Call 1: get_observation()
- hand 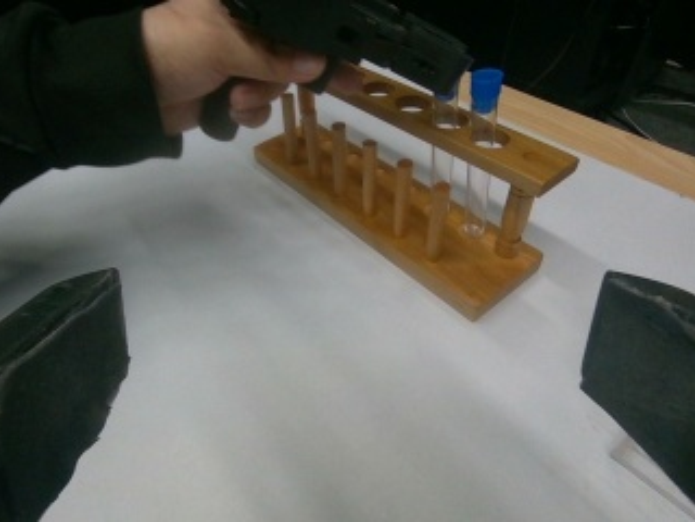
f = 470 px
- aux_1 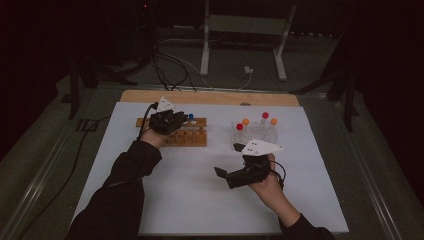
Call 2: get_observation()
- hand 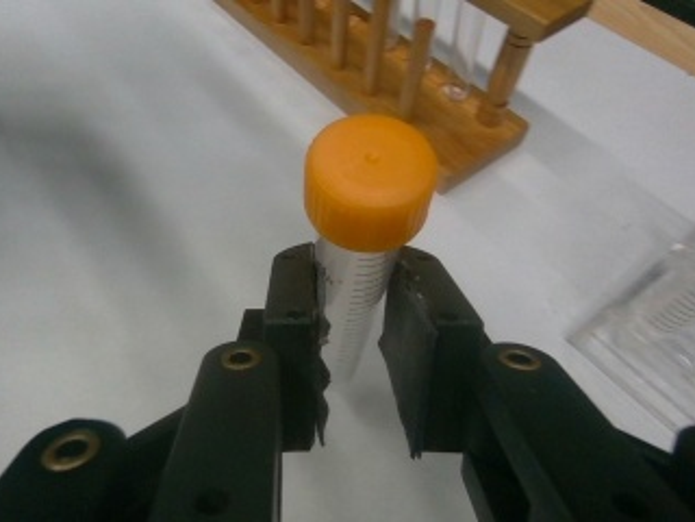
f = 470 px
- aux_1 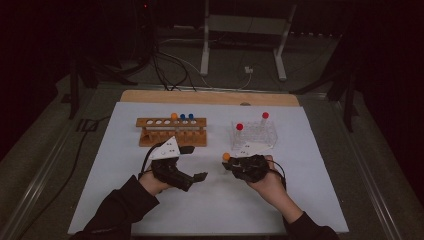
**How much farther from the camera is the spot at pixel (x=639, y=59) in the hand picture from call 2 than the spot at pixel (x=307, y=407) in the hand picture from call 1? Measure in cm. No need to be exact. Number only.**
9

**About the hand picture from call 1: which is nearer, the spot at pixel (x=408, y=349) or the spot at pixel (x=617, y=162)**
spot at pixel (x=408, y=349)

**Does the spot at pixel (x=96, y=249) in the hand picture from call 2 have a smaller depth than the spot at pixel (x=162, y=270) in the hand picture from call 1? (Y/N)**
Y

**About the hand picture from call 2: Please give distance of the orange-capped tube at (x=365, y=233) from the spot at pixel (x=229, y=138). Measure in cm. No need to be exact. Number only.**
22

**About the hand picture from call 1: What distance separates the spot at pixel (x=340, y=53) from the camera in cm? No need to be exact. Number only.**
22

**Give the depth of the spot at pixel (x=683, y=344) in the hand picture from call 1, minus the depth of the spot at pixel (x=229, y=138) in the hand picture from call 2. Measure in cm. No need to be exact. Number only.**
-20

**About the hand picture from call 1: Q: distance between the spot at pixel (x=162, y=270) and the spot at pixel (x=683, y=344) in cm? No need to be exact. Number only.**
31

